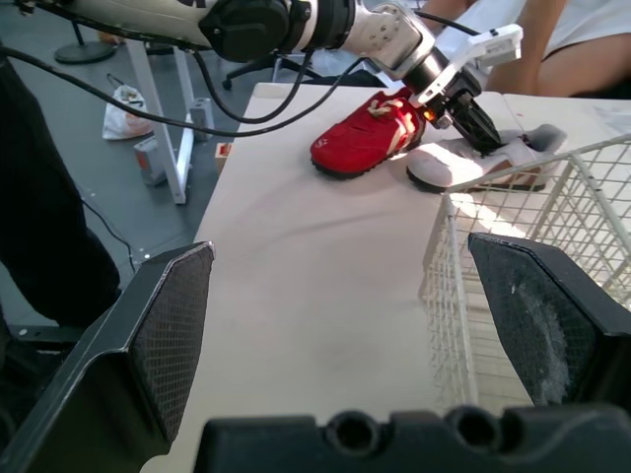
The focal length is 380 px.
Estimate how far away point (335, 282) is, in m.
0.327
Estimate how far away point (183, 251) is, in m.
0.085
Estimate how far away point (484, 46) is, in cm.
36.6
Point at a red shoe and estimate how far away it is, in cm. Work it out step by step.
Position in the image: (386, 127)
Opposite edges: (312, 162), (415, 110)
Size in pixels = √((415 - 312)² + (162 - 110)²) = 115 px
Physical size ≈ 13.2 cm
Depth = focal length × physical size / size in pixels = 380 × 13.2 / 115 = 43.6 cm
